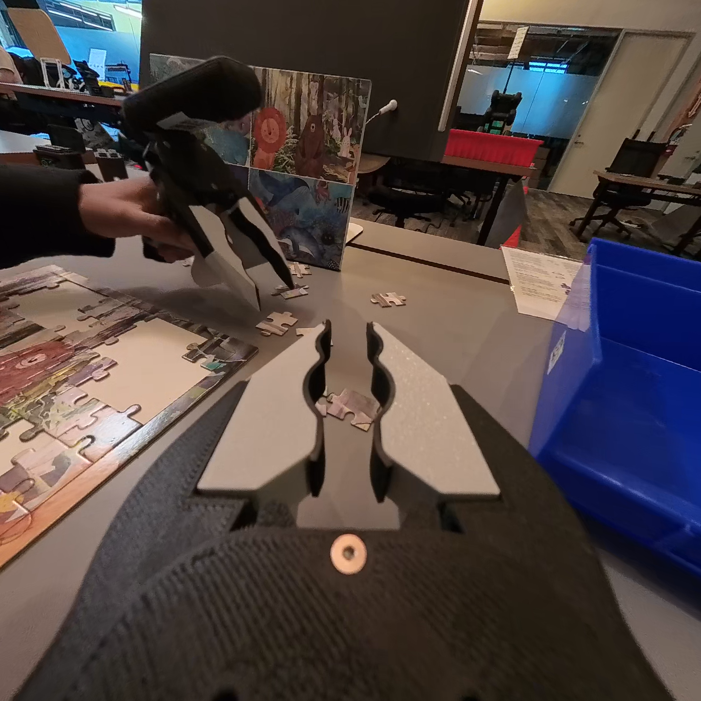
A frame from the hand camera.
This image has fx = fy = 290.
[request] How much more distant from the viewpoint is pixel column 39, row 57 than the paper sheet @ column 538, row 280?
[reply] 1.456m farther.
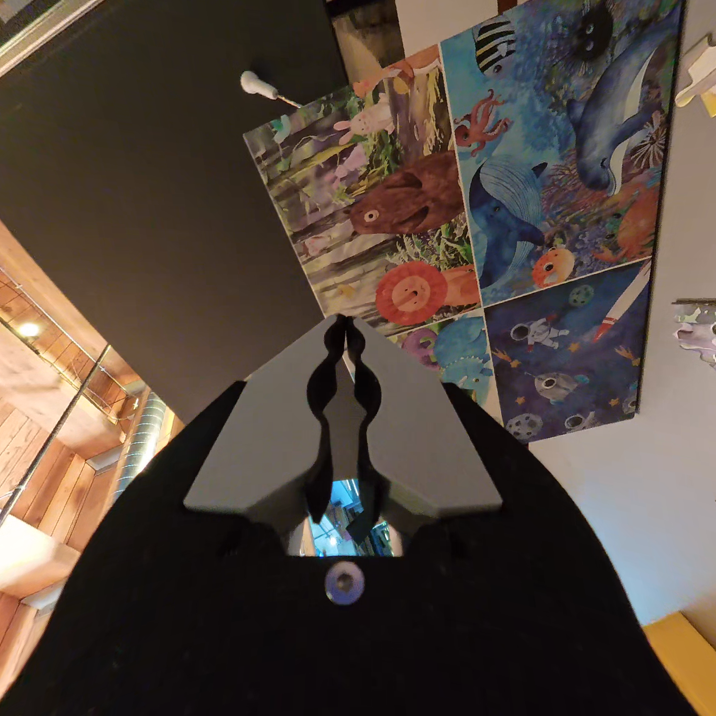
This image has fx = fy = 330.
[request] How much more distant from the viewpoint is pixel column 13, row 212 than pixel column 260, row 128?
[reply] 0.072m farther.
